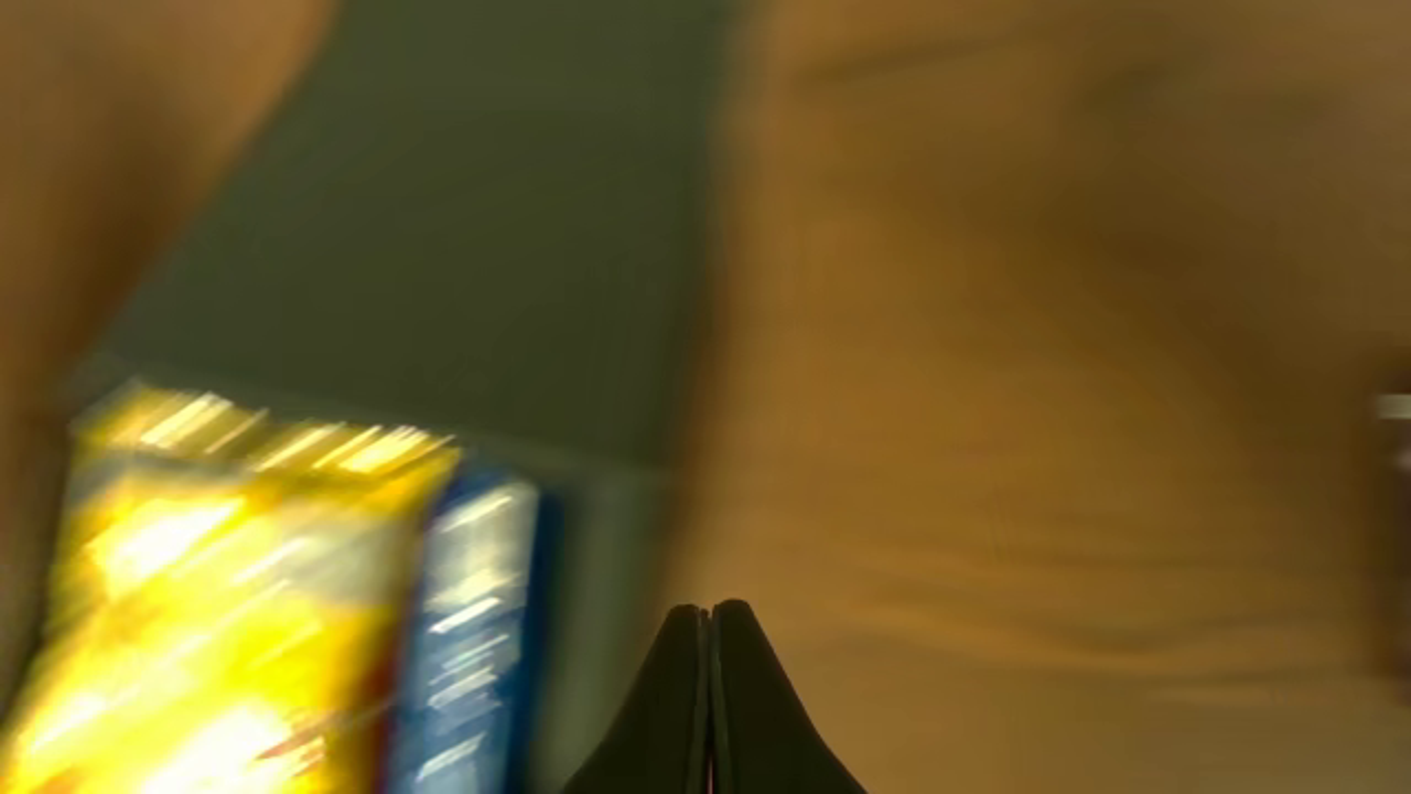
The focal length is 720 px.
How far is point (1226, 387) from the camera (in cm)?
31.8
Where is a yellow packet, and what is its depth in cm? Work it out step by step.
Pixel: (208, 682)
Edge pixels: (55, 573), (389, 653)
Size in pixels = √((389 - 55)² + (653 - 573)²) = 343 px
Real size ≈ 11.1 cm
Depth = focal length · real size / size in pixels = 720 · 11.1 / 343 = 23.3 cm
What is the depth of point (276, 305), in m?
0.263
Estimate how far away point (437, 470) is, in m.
0.260
